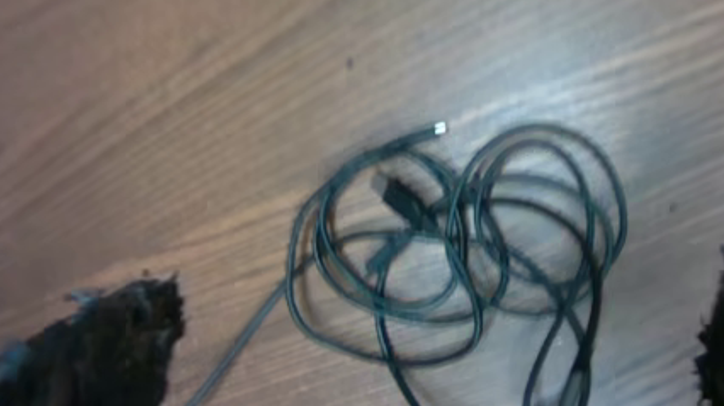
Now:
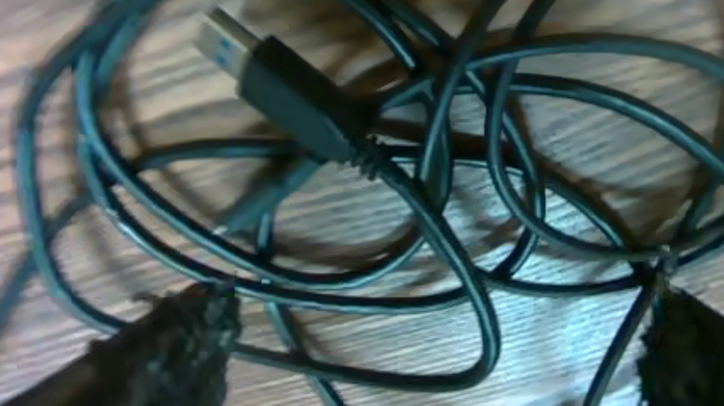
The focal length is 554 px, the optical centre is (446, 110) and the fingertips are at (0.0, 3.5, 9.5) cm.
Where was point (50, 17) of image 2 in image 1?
[312, 185]
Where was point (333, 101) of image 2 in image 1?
[415, 200]
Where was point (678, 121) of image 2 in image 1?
[564, 220]
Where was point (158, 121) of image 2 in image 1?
[343, 229]
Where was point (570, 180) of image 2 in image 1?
[521, 257]
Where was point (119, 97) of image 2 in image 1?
[331, 216]
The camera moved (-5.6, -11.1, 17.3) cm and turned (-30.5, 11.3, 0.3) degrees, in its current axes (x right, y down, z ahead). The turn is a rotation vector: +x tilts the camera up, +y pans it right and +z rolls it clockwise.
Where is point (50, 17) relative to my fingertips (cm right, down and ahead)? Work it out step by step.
Same point in image 1: (312, 185)
Lens distortion: small
Corrected for the turn = (312, 185) rotated by (30.5, -11.3, -0.3) degrees = (170, -129)
Disparity in y = -129 - 17 = -146 px
Pixels from centre = -129 - 110 = -239 px
Depth = (focal length * move down - pixels from centre * move ahead) / disparity = (554 * (-11.1) - (-239) * 17.3) / (-146) = (-6149.4 - (-4134.7)) / (-146) = -2014.7 / (-146) = 13.8 cm
Right of the camera ≈ -10.0 cm
Down from the camera ≈ -2.4 cm
Offset = (right, down, depth) - fingertips = (-10.0, -2.4, 13.8) - (0.0, 3.5, 9.5) = (-10.0, -5.9, 4.3) cm
If I closed now, would that point be between the fingertips? no
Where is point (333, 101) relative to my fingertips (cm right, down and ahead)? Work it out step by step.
Same point in image 1: (415, 200)
Lens distortion: small
Corrected for the turn = (415, 200) rotated by (30.5, -11.3, -0.3) degrees = (294, -108)
Disparity in y = -108 - 101 = -209 px
Pixels from centre = -108 - 110 = -218 px
Depth = (focal length * move down - pixels from centre * move ahead) / disparity = (554 * (-11.1) - (-218) * 17.3) / (-209) = (-6149.4 - (-3771.4)) / (-209) = -2378 / (-209) = 11.4 cm
Right of the camera = (x - centre x) * depth / focal length = (333 - 446) * 11.4 / 554 = -2.3 cm
Down from the camera = (y - centre y) * depth / focal length = (101 - 110) * 11.4 / 554 = -0.2 cm
Offset = (right, down, depth) - fingertips = (-2.3, -0.2, 11.4) - (0.0, 3.5, 9.5) = (-2.3, -3.7, 1.9) cm
If I closed now, would that point be between the fingertips? no
